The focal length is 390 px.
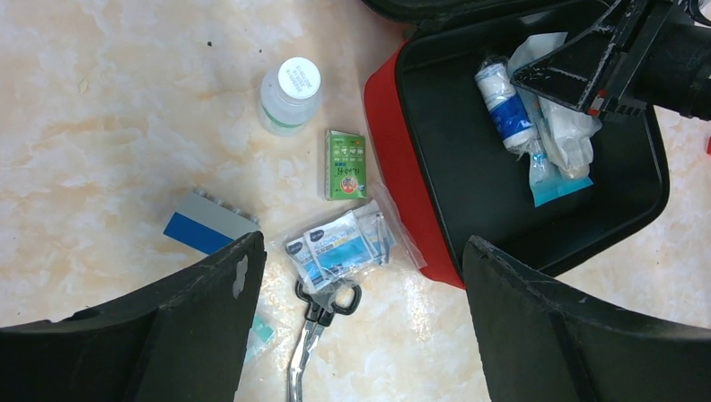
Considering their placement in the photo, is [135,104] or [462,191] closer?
[135,104]

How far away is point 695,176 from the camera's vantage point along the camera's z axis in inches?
19.91

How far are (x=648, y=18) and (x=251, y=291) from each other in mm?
311

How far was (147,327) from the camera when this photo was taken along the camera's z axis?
2.78 inches

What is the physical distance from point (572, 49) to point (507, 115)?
8.1cm

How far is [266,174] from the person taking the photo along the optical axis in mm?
349

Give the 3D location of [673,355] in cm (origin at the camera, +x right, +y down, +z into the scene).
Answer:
(4.0, 1.9, 4.8)

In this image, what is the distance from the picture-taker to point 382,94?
321 mm

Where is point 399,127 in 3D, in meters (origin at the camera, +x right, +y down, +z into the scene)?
(0.036, -0.058, 0.308)

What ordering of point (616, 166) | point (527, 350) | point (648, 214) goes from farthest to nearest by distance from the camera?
point (616, 166) → point (648, 214) → point (527, 350)

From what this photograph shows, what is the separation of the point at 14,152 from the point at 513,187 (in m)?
0.447

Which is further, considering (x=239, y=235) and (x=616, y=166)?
(x=616, y=166)

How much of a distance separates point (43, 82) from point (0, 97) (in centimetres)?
3.0

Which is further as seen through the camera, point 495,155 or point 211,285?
point 495,155

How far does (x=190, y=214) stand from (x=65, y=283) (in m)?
0.114

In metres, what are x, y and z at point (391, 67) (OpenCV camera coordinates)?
(0.028, -0.104, 0.300)

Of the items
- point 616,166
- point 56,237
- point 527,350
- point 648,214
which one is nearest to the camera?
point 527,350

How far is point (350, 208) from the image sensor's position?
1.211 feet

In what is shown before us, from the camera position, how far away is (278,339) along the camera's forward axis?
1.152 ft

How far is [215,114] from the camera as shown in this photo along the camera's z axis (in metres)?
0.337

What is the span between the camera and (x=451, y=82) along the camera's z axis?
0.393 metres

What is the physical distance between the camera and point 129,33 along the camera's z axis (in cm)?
31.8

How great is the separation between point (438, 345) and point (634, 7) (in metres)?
0.333
